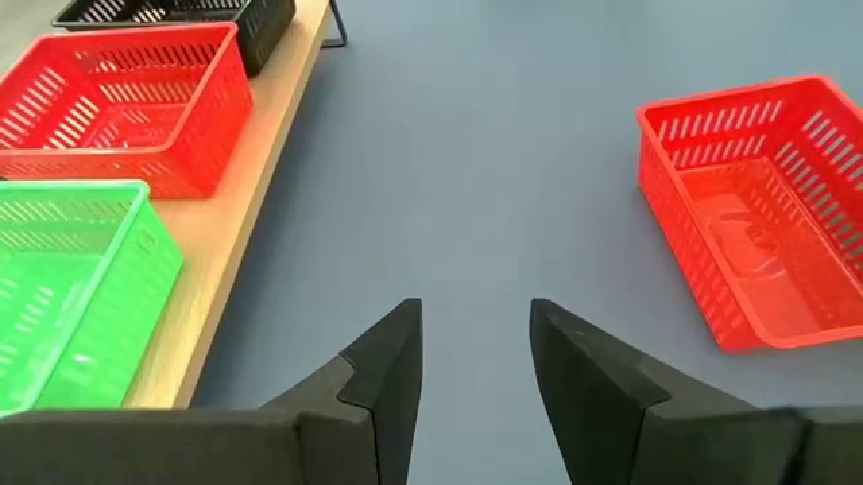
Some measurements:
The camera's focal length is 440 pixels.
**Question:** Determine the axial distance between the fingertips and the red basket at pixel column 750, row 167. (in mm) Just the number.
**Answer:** 199

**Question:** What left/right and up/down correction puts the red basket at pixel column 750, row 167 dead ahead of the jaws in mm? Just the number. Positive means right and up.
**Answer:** (203, 6)

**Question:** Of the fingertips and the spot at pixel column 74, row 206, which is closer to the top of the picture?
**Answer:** the spot at pixel column 74, row 206

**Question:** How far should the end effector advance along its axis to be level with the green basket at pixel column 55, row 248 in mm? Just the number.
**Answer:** 140

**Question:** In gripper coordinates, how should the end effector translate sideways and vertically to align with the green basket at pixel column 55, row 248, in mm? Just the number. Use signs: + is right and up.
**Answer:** (-232, -32)

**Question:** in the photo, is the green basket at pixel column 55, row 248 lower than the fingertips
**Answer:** no

